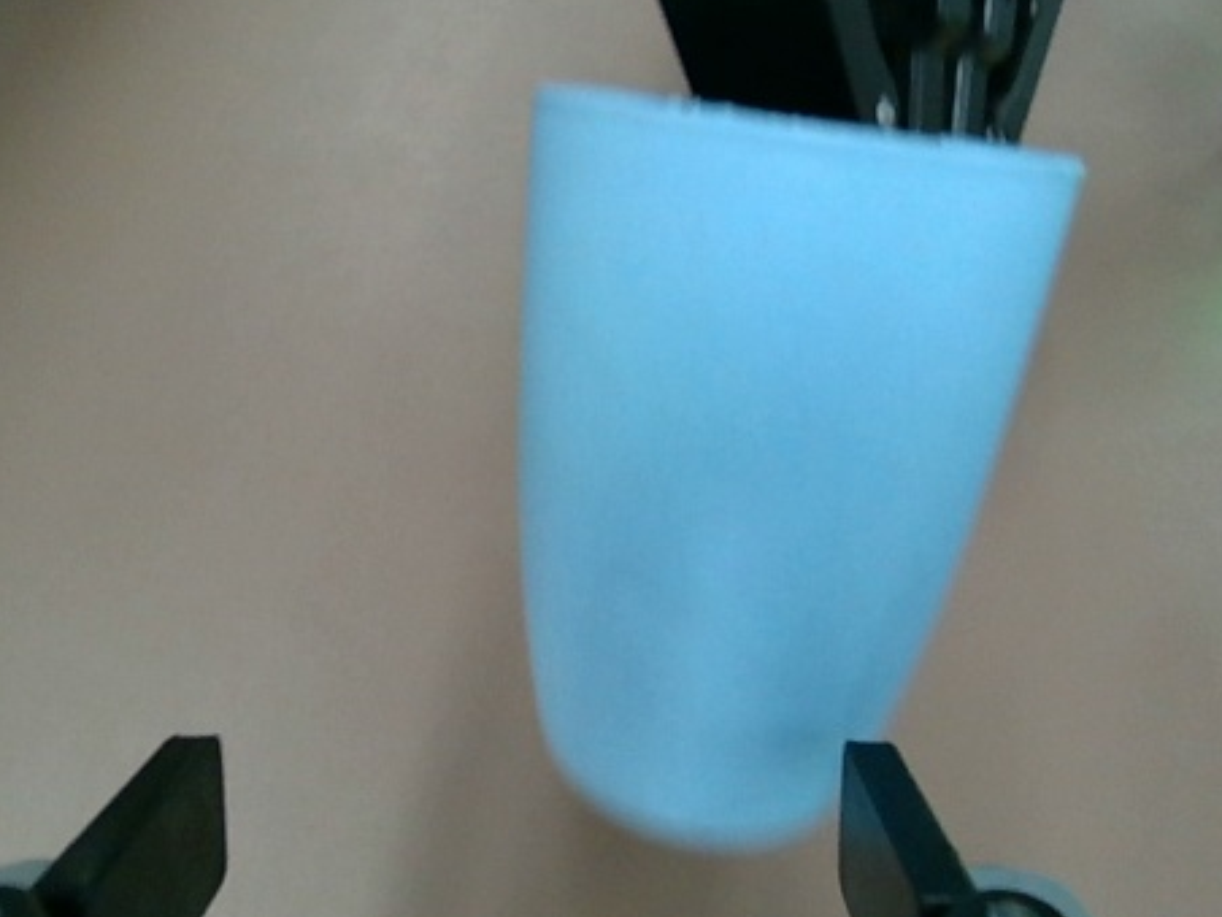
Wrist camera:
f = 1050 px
What gripper opening do I need for the cup near (785, 309), in centimeters? -> 7.8 cm.
If I'm looking through this camera, how far away is the cup near (785, 309), in centimeters? -> 14.9 cm.
